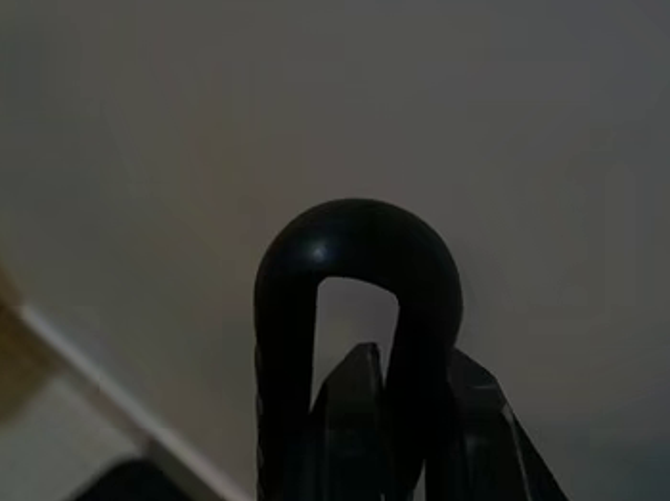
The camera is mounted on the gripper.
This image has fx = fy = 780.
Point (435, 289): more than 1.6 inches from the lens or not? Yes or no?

yes

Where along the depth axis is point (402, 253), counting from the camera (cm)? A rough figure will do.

8 centimetres

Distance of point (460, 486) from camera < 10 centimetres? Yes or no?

yes

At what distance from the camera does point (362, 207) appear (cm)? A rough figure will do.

8 centimetres

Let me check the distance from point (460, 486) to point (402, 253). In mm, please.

24 millimetres

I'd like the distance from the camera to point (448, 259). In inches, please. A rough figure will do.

3 inches

